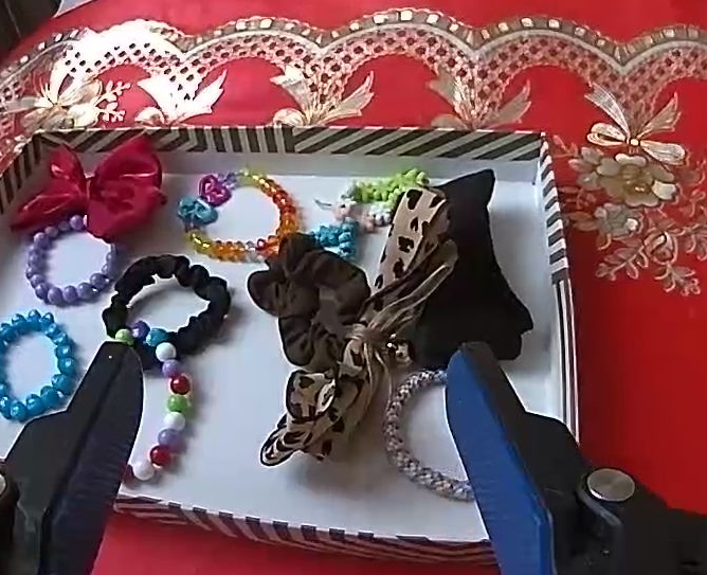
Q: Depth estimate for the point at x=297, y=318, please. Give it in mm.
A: 303
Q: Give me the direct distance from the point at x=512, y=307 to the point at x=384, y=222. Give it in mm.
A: 102
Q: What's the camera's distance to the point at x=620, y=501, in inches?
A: 3.1
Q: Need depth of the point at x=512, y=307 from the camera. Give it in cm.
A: 28.5
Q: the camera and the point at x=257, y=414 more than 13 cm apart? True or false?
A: True.
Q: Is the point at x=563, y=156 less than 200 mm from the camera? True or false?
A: False.
